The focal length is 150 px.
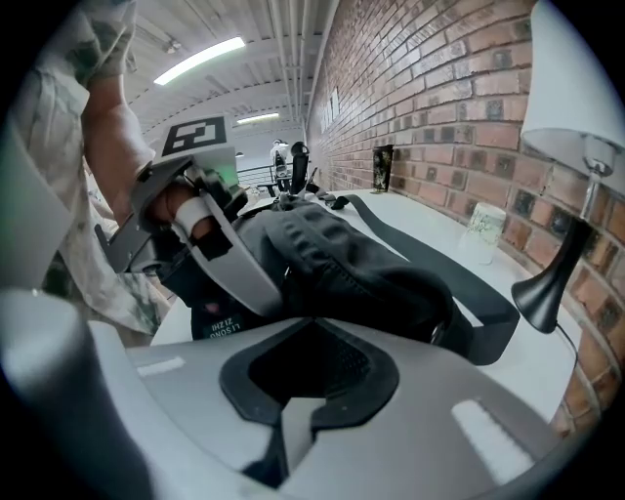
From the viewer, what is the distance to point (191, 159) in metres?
0.078

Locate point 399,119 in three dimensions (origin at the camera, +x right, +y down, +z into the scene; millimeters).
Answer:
(338, -504, 425)

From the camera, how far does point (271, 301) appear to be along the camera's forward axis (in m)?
0.097

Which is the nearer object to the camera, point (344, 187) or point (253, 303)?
point (253, 303)

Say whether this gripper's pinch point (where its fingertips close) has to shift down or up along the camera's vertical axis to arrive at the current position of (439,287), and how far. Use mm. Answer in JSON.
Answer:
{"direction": "up", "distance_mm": 27}

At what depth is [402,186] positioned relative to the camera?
525mm

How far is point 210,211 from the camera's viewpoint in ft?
0.283

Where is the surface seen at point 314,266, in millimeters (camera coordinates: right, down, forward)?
(0, 16, 120)

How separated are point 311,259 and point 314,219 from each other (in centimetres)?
8.0

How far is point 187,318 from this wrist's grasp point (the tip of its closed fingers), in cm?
16.5

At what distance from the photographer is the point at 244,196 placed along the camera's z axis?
147mm

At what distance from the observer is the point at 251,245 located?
0.613ft

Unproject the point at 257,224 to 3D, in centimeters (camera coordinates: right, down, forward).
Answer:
(-9.1, -3.7, 22.5)

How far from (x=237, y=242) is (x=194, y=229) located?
3.0 centimetres

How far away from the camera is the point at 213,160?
0.301 feet

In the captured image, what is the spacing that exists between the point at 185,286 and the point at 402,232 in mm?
308

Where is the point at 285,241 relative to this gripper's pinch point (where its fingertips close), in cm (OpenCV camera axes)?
(-2.3, -5.9, 4.4)

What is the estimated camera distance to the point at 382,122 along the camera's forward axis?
21.32 inches

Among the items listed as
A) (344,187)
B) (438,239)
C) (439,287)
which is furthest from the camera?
(344,187)

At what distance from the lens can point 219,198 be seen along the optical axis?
11.2cm

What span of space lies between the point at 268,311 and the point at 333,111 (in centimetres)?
191.5

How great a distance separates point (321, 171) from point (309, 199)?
246.7 cm

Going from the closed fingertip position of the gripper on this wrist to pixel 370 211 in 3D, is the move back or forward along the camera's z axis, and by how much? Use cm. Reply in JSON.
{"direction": "forward", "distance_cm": 20.6}

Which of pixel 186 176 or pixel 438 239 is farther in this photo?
pixel 438 239

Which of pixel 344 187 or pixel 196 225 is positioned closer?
pixel 196 225

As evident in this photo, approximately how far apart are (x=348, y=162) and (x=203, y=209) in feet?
4.317

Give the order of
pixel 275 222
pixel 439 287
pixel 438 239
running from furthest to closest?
pixel 438 239, pixel 275 222, pixel 439 287
